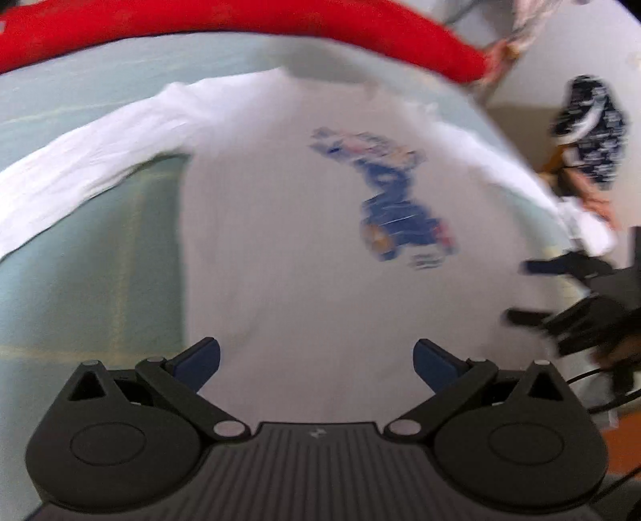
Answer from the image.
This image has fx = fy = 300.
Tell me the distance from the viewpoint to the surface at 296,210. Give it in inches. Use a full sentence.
The range from the camera to the surface at 296,210 is 8.8 in.
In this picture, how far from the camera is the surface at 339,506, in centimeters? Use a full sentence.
Relative to the camera, the surface at 339,506 sits at a depth of 3.7 cm.
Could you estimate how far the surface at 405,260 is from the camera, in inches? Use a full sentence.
The distance between the lens and the surface at 405,260 is 9.2 in.
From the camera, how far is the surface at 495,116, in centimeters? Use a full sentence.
Seen from the camera, the surface at 495,116 lies at a depth of 141.8 cm.
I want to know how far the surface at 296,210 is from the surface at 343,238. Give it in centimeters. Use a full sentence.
Taking depth into account, the surface at 296,210 and the surface at 343,238 are 4.1 cm apart.
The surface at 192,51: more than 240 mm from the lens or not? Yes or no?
yes
